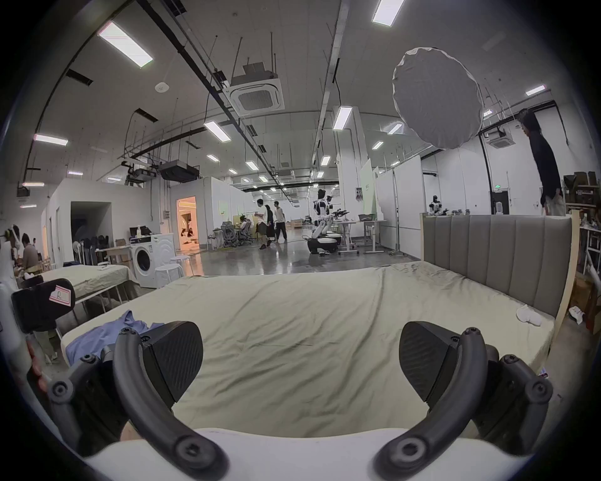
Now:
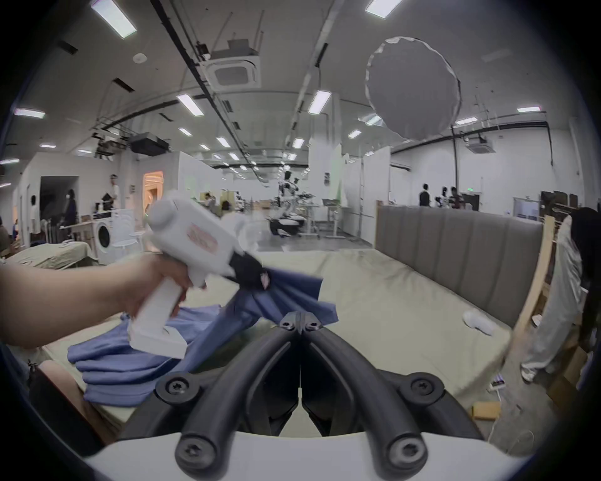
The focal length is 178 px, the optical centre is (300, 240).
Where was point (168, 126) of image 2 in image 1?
[196, 154]
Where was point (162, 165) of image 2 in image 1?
[194, 191]
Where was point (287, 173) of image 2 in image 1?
[321, 191]
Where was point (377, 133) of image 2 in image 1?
[399, 142]
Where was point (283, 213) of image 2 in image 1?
[320, 232]
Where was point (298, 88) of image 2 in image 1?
[318, 106]
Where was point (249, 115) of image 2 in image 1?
[273, 137]
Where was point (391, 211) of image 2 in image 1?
[437, 222]
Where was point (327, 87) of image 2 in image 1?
[347, 102]
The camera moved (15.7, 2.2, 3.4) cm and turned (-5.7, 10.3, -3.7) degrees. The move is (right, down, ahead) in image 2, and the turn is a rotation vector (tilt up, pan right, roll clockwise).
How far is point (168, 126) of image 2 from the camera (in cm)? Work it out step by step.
Same point in image 1: (196, 154)
Lens distortion: too large to triangulate
Estimated depth ≈ 585.7 cm
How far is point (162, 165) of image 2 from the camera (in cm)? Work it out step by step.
Same point in image 1: (194, 191)
Lens distortion: too large to triangulate
Estimated depth ≈ 567.5 cm
